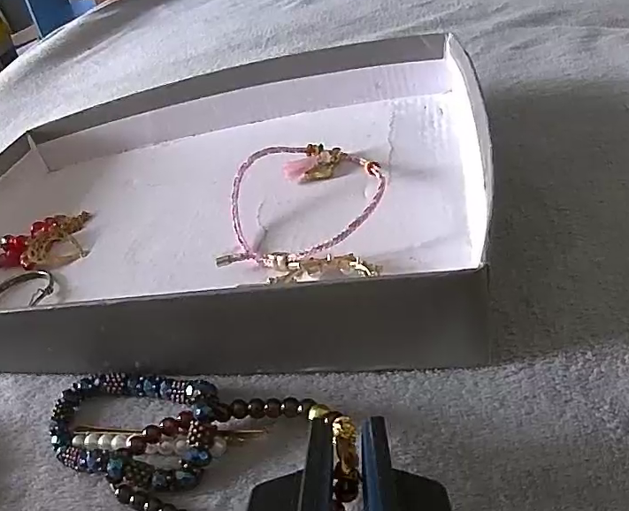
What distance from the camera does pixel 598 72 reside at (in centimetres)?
28.8

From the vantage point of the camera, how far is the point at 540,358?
0.142m

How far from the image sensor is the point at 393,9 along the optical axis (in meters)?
0.476

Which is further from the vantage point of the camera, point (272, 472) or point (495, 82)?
point (495, 82)

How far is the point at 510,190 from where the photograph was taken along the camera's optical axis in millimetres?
209

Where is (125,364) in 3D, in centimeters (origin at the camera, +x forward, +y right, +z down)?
(17.2, -6.4, 3.5)

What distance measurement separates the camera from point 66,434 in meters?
0.160

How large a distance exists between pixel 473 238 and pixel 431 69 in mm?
131

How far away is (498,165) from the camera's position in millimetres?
226

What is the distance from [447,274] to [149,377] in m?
0.102

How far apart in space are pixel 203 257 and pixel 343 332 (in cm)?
9.6

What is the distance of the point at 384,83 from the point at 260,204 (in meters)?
0.106

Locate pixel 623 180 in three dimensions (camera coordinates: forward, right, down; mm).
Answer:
(197, 126, -33)

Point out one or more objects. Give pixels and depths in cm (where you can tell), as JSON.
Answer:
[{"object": "grey tray", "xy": [172, 340], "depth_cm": 15.8}, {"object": "pink cord bracelet", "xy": [305, 203]}]

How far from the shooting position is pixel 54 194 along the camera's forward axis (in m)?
0.324

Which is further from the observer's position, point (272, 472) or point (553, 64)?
point (553, 64)

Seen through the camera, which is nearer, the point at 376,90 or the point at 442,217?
the point at 442,217

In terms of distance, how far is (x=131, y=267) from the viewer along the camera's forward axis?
23.0 centimetres
